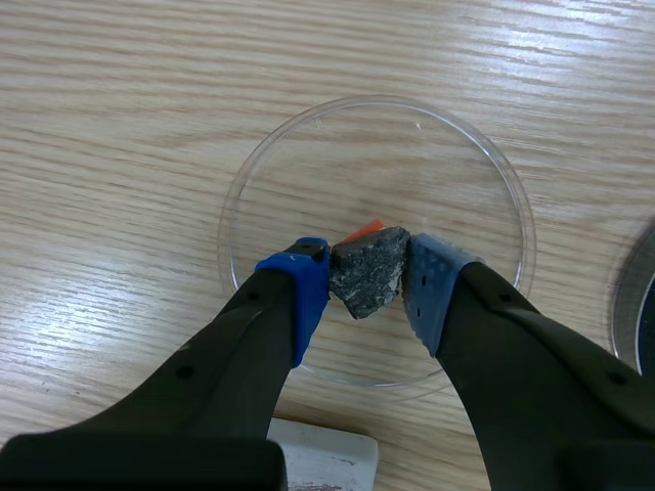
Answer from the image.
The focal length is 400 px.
the grey speckled mineral width estimate ... 23 mm
the grey speckled mineral located at x=366, y=274 to the empty petri dish located at x=389, y=153 dist ... 39 mm
